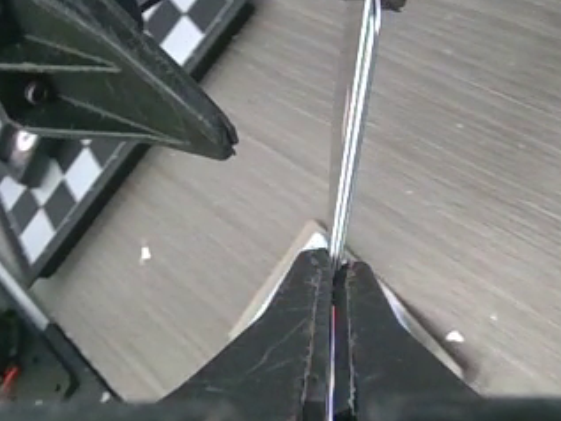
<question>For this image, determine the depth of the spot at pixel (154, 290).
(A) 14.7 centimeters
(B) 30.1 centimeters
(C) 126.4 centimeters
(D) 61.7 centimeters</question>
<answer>(D)</answer>
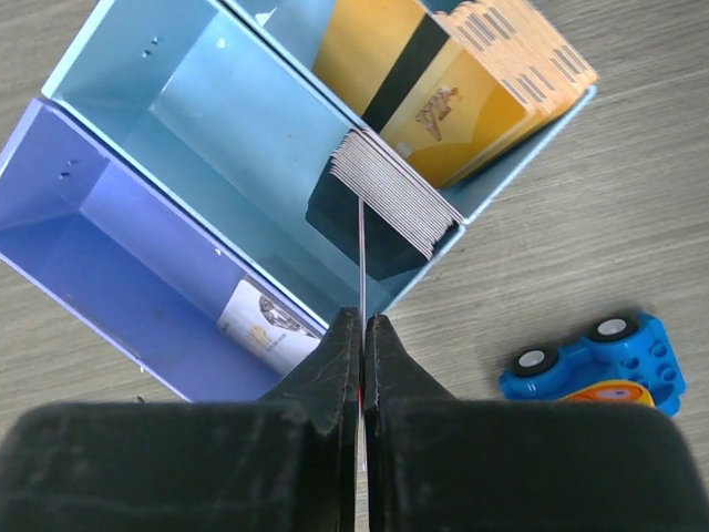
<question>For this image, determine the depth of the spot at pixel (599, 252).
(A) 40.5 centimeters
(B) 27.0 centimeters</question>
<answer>(B)</answer>
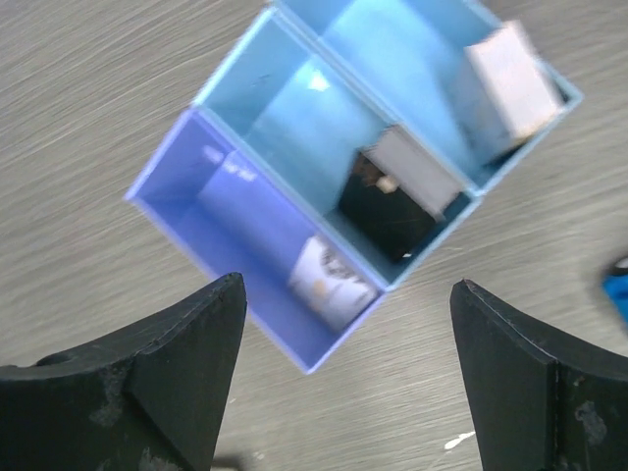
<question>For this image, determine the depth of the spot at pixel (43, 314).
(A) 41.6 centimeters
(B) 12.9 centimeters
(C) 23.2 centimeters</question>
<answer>(A)</answer>
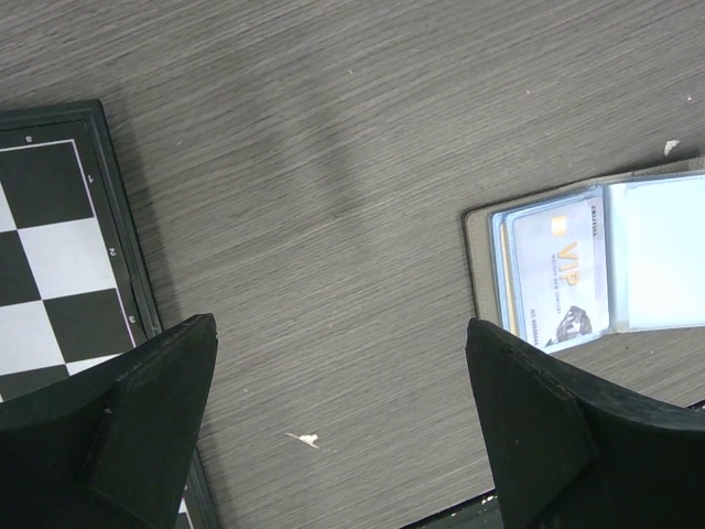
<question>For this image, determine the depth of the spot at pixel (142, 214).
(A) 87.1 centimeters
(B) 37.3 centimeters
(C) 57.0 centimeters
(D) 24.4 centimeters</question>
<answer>(D)</answer>
